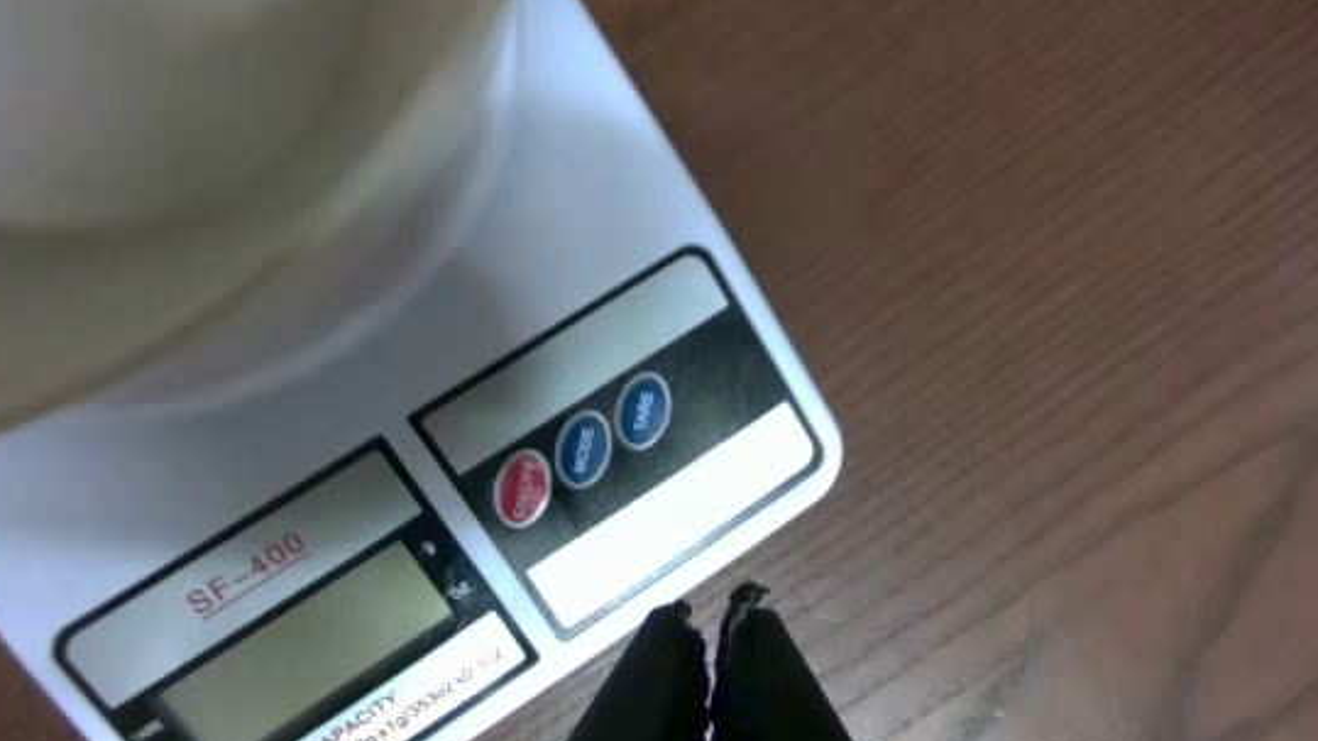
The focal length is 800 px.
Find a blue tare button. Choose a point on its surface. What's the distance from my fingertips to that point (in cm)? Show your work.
Where the fingertips would meet: at (709, 656), depth ≈ 9.5 cm
Blue tare button: at (644, 409), depth ≈ 16.2 cm
Ahead = object depth - fingertip depth = 16.2 - 9.5 = 6.7 cm
Right of the fingertips ≈ -1.4 cm
Down from the fingertips ≈ -2.7 cm
Straight-line distance = sqrt(ahead^2 + right^2 + down^2) = sqrt(6.7^2 + (-1.4)^2 + (-2.7)^2) = 7.4 cm
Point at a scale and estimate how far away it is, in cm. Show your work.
Position in the image: (289, 573)
Edge pixels: (36, 678), (705, 206)
Size in pixels = sqrt((705 - 36)^2 + (678 - 206)^2) = 819 px
Real size ≈ 15.0 cm
Depth = focal length * real size / size in pixels = 800 * 15.0 / 819 = 14.7 cm
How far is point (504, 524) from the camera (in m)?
0.157
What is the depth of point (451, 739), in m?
0.159
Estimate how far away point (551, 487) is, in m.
0.159
